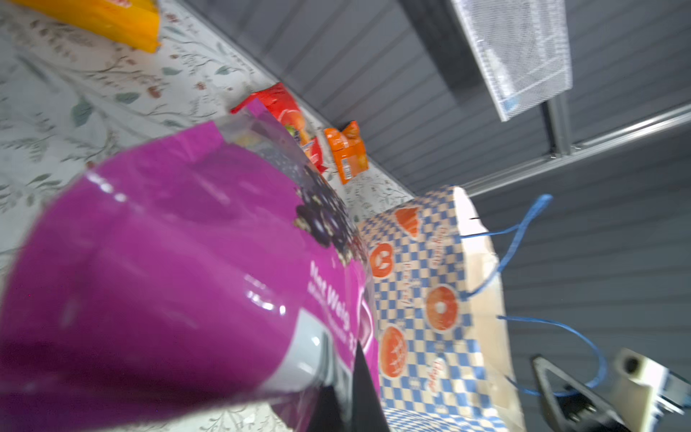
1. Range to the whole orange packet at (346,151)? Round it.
around 60 centimetres
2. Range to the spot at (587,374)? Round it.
around 57 centimetres
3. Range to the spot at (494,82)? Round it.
around 43 centimetres
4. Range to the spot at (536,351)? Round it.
around 65 centimetres
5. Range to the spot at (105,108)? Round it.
around 30 centimetres
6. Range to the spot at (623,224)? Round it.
around 61 centimetres
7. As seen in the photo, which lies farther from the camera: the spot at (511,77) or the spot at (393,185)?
the spot at (393,185)
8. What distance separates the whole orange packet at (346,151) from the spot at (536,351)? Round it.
around 70 centimetres
